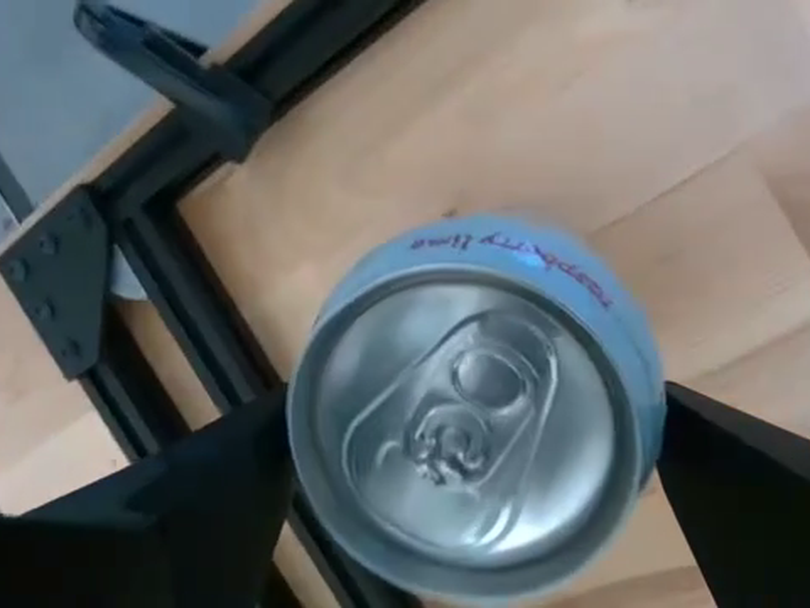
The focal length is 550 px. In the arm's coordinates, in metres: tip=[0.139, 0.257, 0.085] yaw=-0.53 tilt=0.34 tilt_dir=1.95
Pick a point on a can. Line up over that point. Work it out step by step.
Can: pixel (475, 402)
Where the gripper would land: (468, 404)
Error right in the image ~ 0.005 m
Error up in the image ~ 0.009 m
Image right, in the arm's axes = (cos(yaw), sin(yaw)) = (cos(-0.53), sin(-0.53)) = (0.863, -0.506)
Image up, in the arm's axes = (-sin(yaw), cos(yaw)) = (0.506, 0.863)
Move = error right * image right + error up * image up = 0.005 * (0.863, -0.506) + 0.009 * (0.506, 0.863) = (0.009, 0.005) m
Goal = tip + move = (0.139, 0.257) + (0.009, 0.005) = (0.148, 0.262) m
Length of the move = sqrt(0.009**2 + 0.005**2) = 0.010 m
Lined up already (within 0.02 m)? 0.010 < 0.02, so yes
